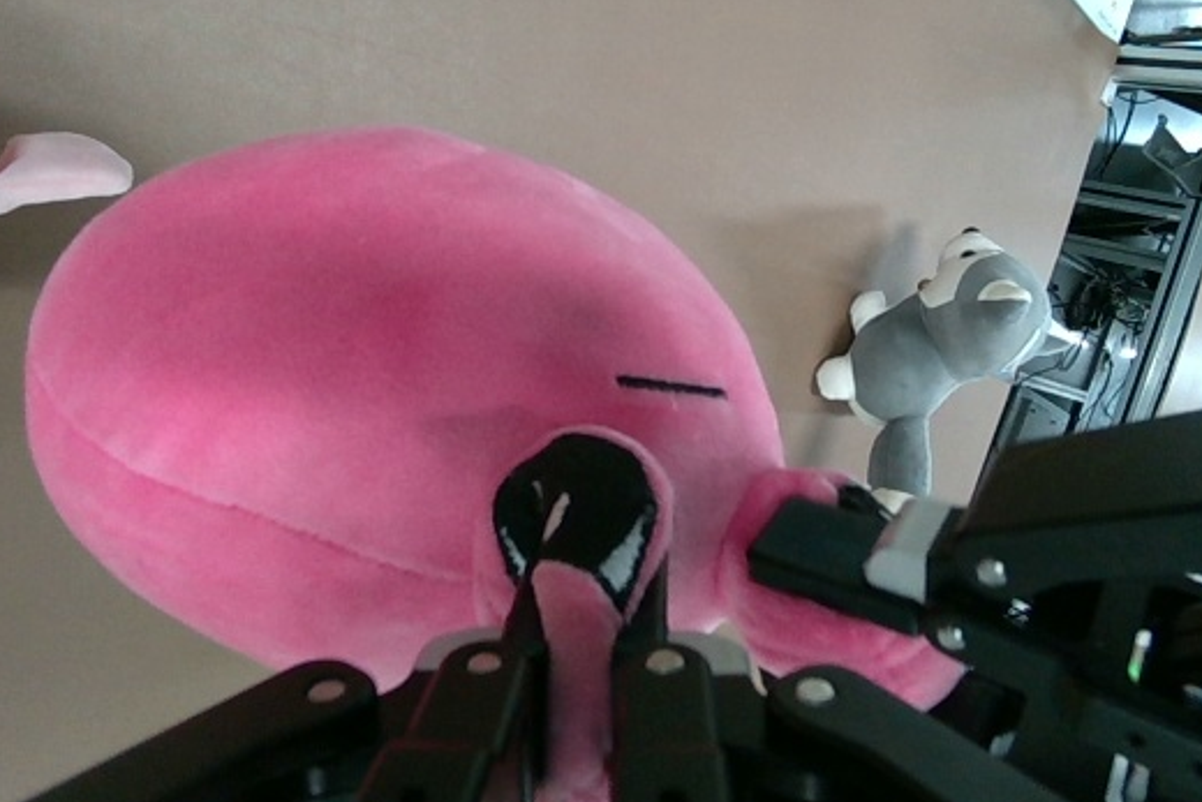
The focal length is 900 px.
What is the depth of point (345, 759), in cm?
10.7
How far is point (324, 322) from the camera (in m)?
0.181
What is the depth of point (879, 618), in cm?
18.8
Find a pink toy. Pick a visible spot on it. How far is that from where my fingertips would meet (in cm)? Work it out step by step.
Where the fingertips would meet: pixel (595, 630), depth ~ 16.4 cm
Pink toy: pixel (303, 352), depth ~ 17.8 cm
Forward = object depth - fingertip depth = 17.8 - 16.4 = 1.4 cm
Right of the fingertips ~ -5.9 cm
Down from the fingertips ~ -5.0 cm
Straight-line distance = sqrt(forward**2 + right**2 + down**2) = sqrt(1.4**2 + (-5.9)**2 + (-5.0)**2) = 7.9 cm
